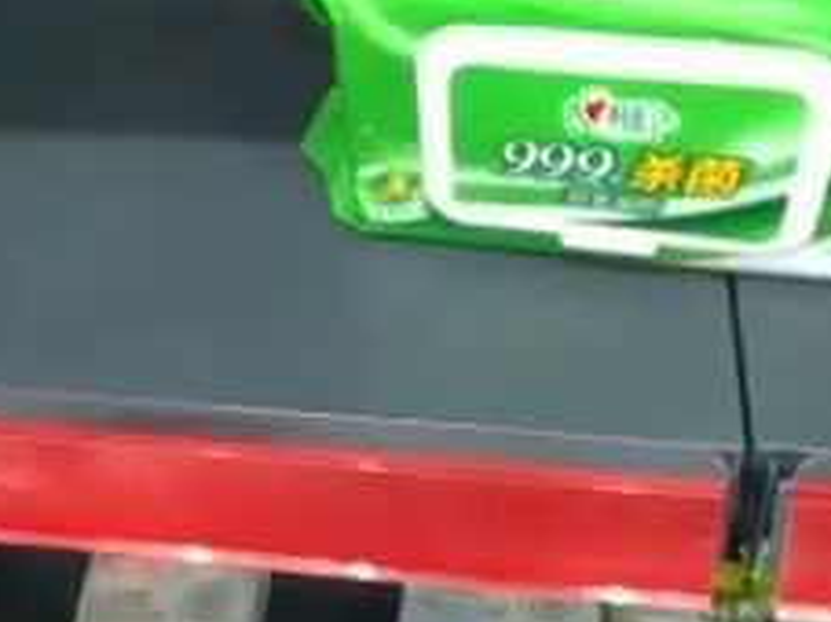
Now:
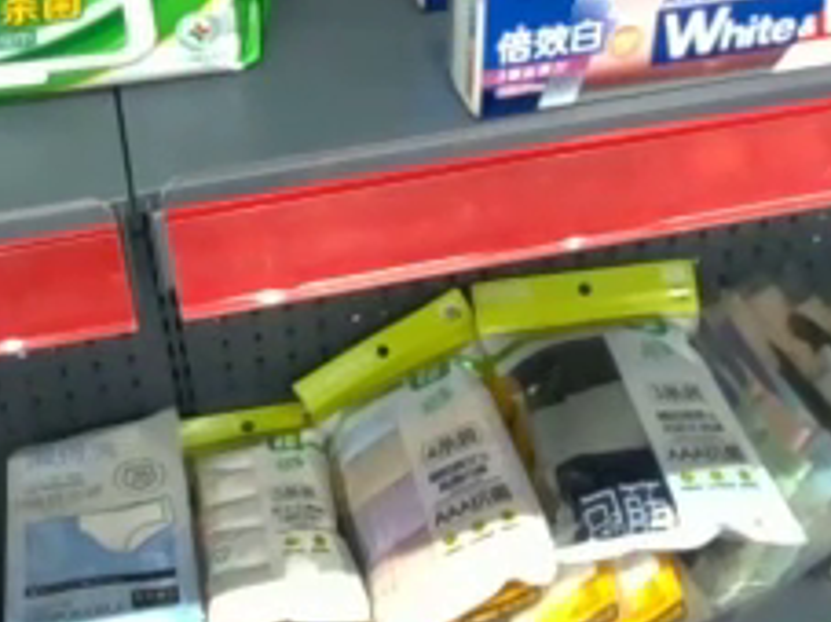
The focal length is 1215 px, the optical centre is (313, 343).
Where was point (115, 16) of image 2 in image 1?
[773, 203]
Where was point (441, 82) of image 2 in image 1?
out of view
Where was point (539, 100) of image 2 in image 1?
out of view
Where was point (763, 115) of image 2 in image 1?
out of view
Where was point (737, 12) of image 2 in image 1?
out of view
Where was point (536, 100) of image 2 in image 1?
out of view
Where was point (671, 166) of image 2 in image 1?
out of view
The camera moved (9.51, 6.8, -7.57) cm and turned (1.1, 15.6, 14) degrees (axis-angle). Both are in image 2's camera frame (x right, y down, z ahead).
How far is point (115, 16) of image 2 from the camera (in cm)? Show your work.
Match in image 1: (773, 203)
Lens distortion: small
Corrected for the turn = (773, 203) rotated by (-1.1, -15.6, -14) degrees = (384, 172)
Parallax in x = 384 − 115 = 269 px
Pixels from centre = 384 − 313 = 71 px
Depth = (focal length × move right − pixels from centre × move ahead) ÷ parallax = (1215 × 9.51 − 71 × (-7.57)) ÷ 269 = (11554.65 − (-537.47)) ÷ 269 = 12092.12 ÷ 269 = 45.0 cm
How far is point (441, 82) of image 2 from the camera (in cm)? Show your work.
Match in image 1: out of view, so can't triangulate
Estimated depth ≈ 46.1 cm
